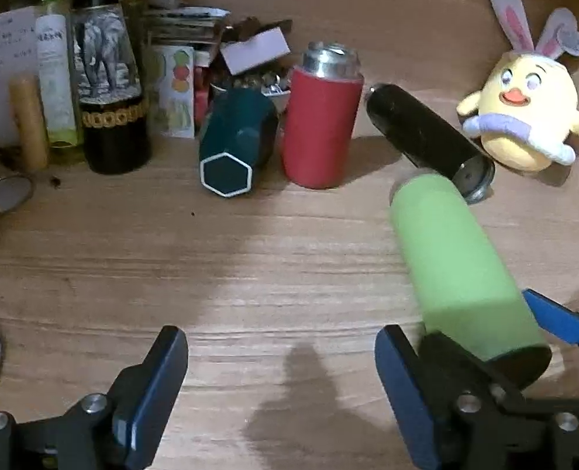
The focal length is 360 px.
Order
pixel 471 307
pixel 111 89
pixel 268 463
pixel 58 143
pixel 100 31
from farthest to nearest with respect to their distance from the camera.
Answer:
1. pixel 58 143
2. pixel 111 89
3. pixel 100 31
4. pixel 471 307
5. pixel 268 463

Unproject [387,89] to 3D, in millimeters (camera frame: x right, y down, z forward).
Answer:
(131, -195, 439)

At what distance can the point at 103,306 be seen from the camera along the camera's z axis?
206 millimetres

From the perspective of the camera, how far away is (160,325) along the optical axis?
8.03 inches

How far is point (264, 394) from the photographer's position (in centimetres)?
18.0

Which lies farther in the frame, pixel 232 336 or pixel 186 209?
pixel 186 209

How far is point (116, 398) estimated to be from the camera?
0.076m

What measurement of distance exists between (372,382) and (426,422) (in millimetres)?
128

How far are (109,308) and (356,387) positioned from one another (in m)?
0.159

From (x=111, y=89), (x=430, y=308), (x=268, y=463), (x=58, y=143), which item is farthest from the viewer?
(x=58, y=143)

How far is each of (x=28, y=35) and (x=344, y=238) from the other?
14.04 inches

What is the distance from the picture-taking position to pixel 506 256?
0.300m

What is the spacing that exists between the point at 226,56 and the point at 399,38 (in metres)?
0.254

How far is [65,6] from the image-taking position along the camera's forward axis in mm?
222

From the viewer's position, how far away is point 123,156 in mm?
311

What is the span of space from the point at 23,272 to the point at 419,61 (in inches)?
21.62

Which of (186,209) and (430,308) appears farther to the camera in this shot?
(186,209)

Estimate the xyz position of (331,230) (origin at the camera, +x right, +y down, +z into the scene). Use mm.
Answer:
(35, -4, 296)

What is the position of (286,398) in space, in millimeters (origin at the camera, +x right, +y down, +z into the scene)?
(-1, 88, 180)

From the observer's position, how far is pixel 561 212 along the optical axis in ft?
1.286

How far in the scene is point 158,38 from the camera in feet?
0.997

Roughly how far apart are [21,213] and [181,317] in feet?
0.642

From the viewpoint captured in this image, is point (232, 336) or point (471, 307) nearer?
point (471, 307)
